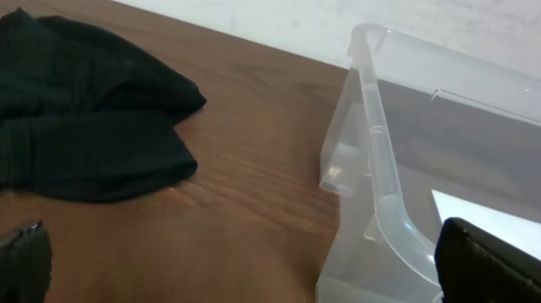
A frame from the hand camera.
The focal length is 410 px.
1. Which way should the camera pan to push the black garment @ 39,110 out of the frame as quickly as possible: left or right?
Right
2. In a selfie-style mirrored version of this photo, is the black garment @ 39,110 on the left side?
No
